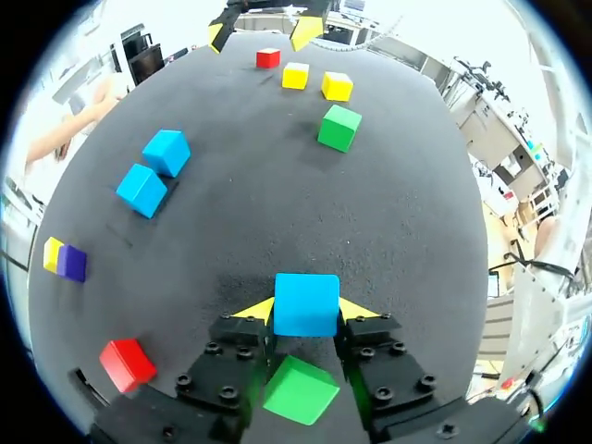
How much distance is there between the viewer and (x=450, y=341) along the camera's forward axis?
113mm

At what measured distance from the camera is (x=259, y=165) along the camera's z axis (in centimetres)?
15.7

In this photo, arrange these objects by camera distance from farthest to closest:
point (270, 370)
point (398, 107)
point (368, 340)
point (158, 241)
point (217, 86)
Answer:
1. point (398, 107)
2. point (217, 86)
3. point (158, 241)
4. point (270, 370)
5. point (368, 340)

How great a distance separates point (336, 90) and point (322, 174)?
0.132 metres

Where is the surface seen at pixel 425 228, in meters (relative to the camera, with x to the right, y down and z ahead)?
(0.110, 0.001, 0.153)

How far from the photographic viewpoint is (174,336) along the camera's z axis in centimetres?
9.6

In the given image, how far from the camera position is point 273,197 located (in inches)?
5.74

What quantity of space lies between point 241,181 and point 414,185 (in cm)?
16.3

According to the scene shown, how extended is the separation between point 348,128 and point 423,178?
0.329ft

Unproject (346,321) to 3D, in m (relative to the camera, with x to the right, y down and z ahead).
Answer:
(0.018, 0.041, 0.076)

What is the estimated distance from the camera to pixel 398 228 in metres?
0.149

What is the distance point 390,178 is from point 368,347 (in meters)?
0.154

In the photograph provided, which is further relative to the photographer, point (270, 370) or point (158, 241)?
point (158, 241)

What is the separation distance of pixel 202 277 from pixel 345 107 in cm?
24.0

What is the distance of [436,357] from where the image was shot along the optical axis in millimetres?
107

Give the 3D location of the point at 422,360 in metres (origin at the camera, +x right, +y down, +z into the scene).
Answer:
(0.093, 0.106, 0.106)

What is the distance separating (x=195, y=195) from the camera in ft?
0.454

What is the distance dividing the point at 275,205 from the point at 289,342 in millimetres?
97

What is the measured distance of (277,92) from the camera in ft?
0.685

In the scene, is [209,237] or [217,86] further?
[217,86]

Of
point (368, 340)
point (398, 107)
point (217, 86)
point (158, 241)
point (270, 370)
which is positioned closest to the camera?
point (368, 340)

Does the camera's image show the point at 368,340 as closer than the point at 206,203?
Yes

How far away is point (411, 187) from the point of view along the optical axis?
17.0 cm
